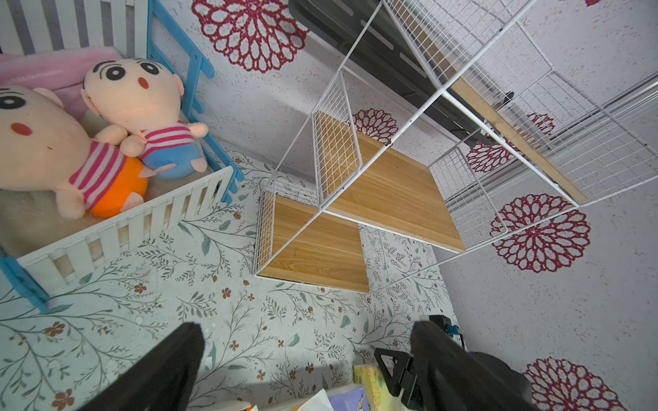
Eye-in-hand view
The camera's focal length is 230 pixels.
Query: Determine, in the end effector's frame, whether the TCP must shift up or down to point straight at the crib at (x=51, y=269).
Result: In the gripper's frame, pointing straight at the crib at (x=51, y=269) requires the gripper to move down.
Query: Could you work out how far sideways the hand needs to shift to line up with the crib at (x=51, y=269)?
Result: 29.3 centimetres left to line up with the crib at (x=51, y=269).
